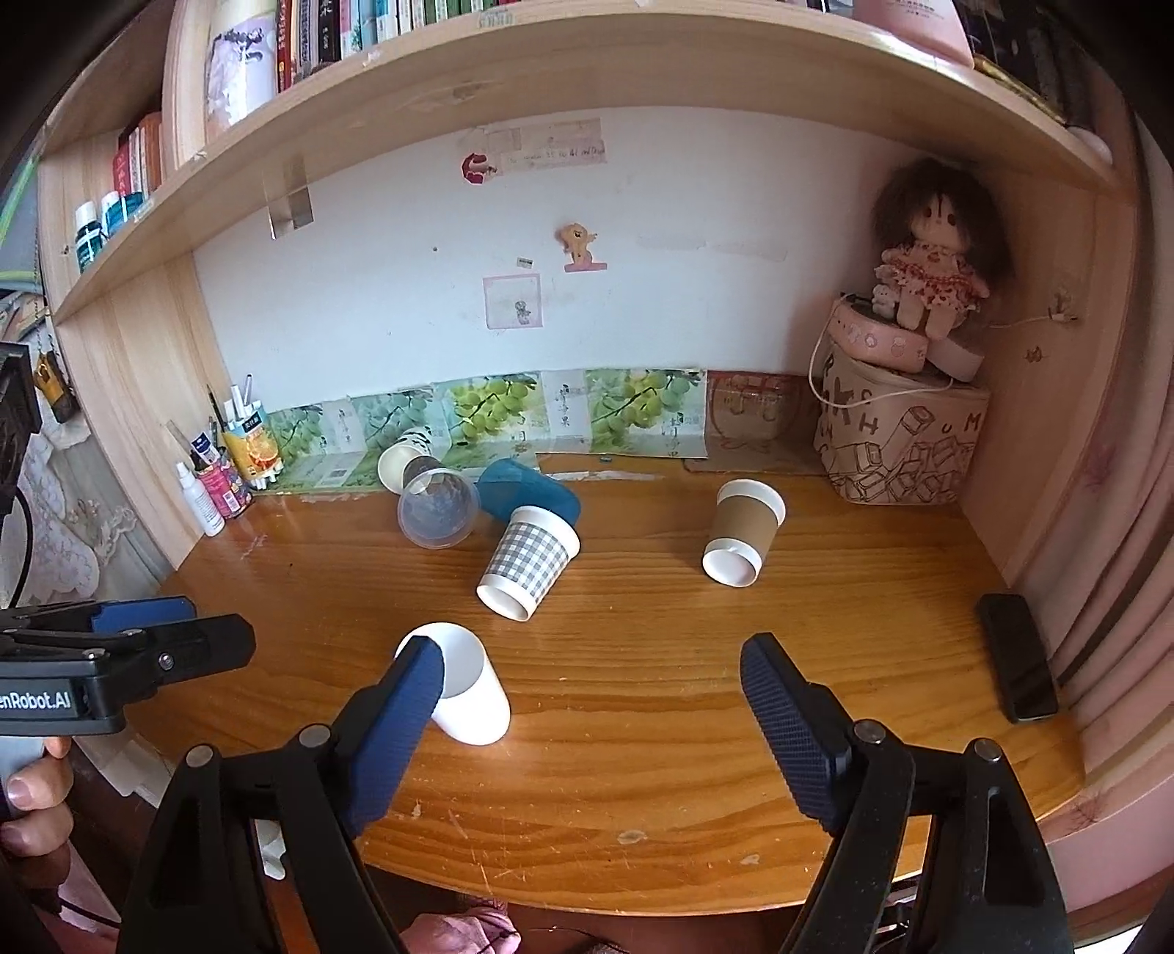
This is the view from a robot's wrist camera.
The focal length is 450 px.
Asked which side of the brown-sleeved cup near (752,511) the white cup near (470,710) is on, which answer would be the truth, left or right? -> left
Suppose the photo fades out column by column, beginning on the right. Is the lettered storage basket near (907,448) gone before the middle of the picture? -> yes
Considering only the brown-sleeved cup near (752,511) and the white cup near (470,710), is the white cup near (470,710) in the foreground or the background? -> the foreground
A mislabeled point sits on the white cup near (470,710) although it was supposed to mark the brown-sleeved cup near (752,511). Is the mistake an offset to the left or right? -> left
